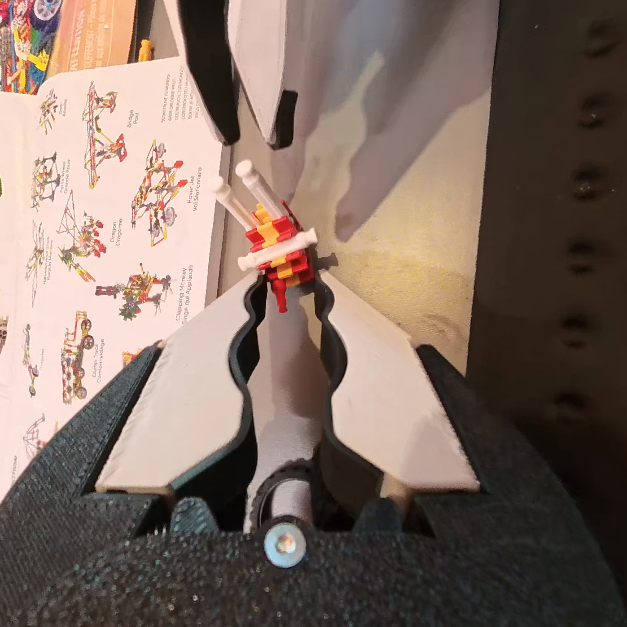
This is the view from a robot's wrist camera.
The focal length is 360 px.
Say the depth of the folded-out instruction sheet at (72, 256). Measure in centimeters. Estimated at 18.6 cm.
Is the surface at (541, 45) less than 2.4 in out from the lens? no
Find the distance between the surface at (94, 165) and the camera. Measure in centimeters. Its depth is about 18.6 cm.
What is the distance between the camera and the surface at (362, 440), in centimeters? 7.1 cm or so.
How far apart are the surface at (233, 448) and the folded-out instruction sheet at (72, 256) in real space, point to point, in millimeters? My estimate is 175 mm.
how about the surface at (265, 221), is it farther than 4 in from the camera yes
